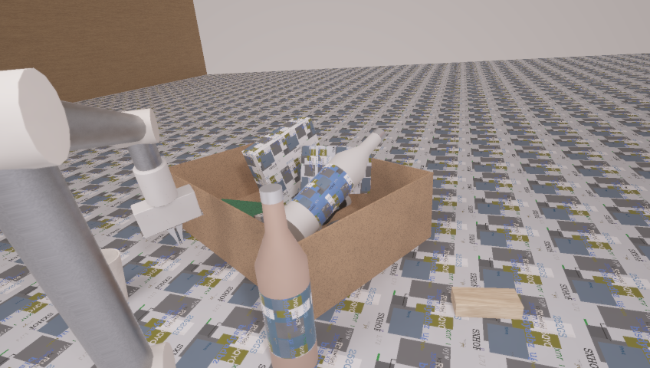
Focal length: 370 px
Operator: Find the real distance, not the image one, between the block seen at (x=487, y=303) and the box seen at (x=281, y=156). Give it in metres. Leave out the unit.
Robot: 0.559
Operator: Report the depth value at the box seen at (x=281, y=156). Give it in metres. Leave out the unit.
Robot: 0.928
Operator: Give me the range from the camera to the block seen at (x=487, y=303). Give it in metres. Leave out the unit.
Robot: 0.641
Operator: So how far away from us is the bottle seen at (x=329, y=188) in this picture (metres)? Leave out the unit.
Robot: 0.707
